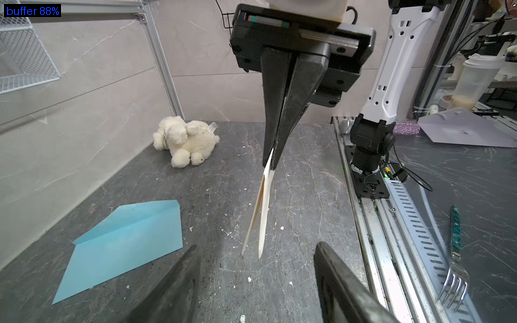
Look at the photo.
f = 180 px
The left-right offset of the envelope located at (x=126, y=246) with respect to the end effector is 28.0 centimeters left.
